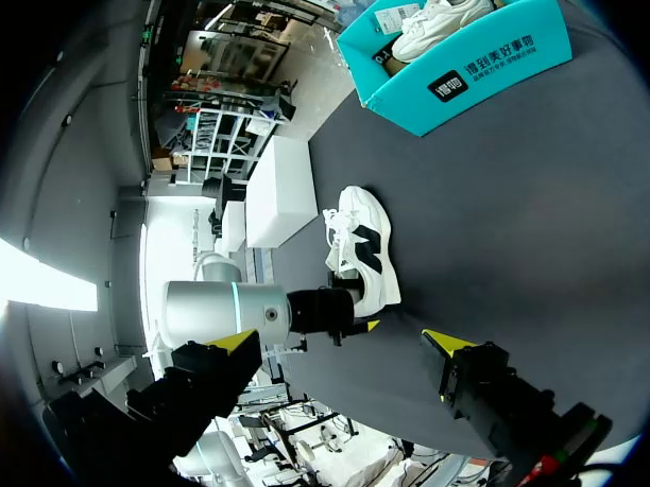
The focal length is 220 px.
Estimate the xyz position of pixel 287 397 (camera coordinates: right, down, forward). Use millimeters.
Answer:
(-430, 1614, 1927)

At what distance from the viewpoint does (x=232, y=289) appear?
0.923ft

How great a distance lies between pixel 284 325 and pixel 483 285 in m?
0.31

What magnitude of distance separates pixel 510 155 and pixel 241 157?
4.46 meters

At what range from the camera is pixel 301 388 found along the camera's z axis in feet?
2.80

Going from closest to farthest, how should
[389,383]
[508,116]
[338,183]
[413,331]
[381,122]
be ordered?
[508,116], [413,331], [389,383], [381,122], [338,183]

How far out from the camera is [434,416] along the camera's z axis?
318 mm

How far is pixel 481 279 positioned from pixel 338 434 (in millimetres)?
2612

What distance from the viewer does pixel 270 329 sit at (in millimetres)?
281

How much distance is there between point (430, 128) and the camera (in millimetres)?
355

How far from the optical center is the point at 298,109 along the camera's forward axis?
2792 millimetres

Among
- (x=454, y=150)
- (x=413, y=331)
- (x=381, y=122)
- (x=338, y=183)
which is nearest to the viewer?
(x=454, y=150)

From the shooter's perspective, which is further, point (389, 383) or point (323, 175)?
point (323, 175)

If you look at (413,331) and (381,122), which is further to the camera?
(381,122)

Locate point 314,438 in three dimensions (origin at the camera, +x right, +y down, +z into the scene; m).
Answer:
(-0.213, 2.824, 2.314)

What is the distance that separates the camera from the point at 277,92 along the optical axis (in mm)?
3005

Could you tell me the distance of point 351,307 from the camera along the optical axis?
32.4 cm

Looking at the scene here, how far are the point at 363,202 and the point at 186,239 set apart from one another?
4751 mm

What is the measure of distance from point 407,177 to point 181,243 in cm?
484.7

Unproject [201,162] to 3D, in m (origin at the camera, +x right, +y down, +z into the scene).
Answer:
(-2.791, -1.817, 4.220)

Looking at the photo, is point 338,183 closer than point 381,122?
No

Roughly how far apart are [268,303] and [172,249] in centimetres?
479.5

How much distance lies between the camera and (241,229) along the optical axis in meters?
1.63
